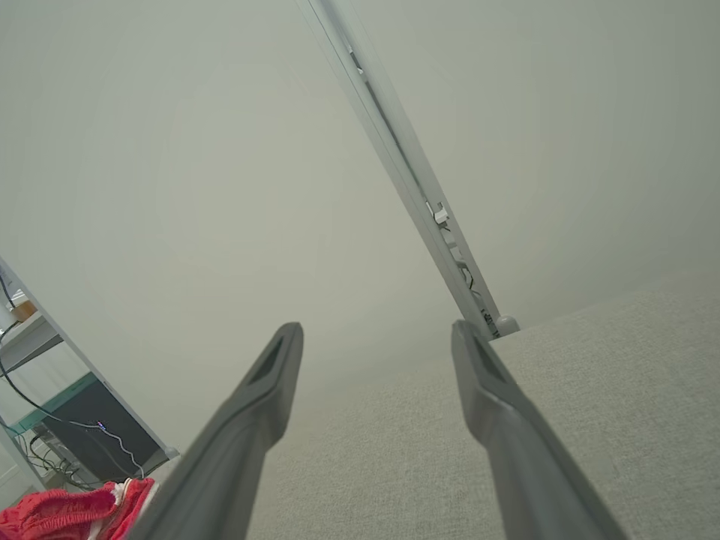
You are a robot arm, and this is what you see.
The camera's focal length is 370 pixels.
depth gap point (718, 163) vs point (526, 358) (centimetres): 18
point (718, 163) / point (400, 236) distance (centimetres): 52
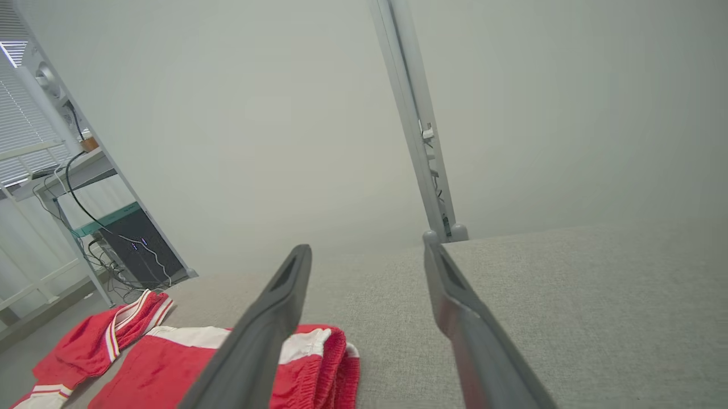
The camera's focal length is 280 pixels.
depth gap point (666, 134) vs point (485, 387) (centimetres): 44
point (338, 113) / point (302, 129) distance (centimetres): 11
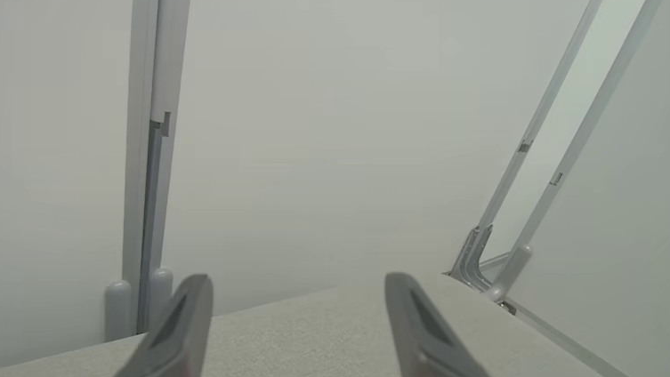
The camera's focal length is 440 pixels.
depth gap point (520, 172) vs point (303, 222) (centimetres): 44
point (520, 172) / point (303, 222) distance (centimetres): 74
